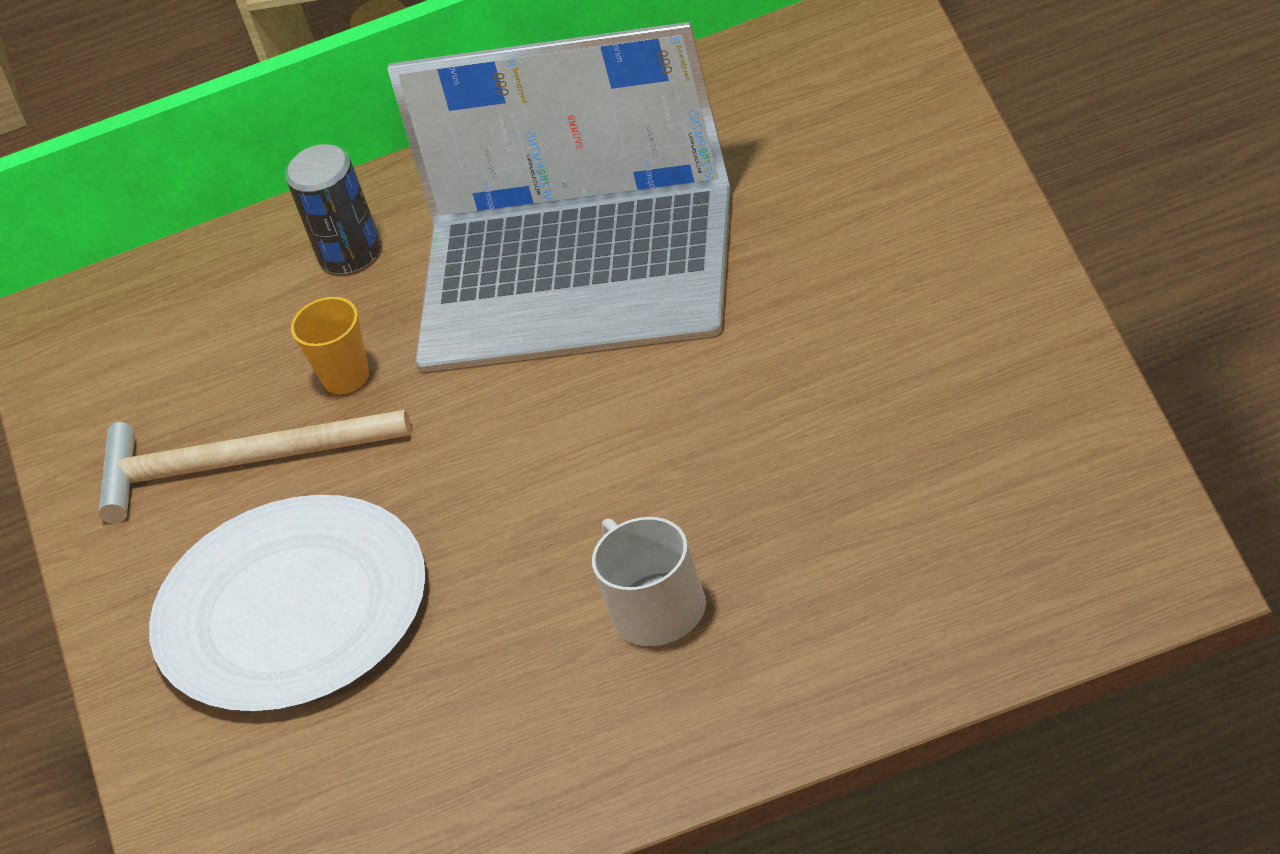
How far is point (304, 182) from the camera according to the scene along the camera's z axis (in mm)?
4534

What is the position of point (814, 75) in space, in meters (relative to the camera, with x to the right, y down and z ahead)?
(0.175, -0.352, 4.656)

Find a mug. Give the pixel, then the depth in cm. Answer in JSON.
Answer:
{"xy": [648, 580], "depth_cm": 421.9}

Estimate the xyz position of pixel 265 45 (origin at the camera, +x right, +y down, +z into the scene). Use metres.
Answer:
(-0.448, -0.457, 5.568)

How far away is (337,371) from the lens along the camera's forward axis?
4.46 m

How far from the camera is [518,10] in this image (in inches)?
183.12

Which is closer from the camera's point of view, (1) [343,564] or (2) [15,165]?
(1) [343,564]

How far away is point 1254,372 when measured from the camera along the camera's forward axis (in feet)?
17.97

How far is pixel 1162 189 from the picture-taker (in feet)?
18.80

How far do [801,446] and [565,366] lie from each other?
0.28 metres

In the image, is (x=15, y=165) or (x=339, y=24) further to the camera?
(x=339, y=24)

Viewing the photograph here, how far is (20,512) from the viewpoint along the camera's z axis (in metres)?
5.81

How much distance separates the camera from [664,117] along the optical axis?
4515 millimetres

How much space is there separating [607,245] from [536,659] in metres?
0.52

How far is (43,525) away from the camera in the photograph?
446.2 centimetres

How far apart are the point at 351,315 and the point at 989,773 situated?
1065 mm

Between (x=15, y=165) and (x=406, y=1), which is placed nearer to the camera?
(x=15, y=165)

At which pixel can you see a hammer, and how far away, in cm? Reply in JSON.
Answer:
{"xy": [229, 453], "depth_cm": 444.0}

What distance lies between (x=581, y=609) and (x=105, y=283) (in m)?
0.74
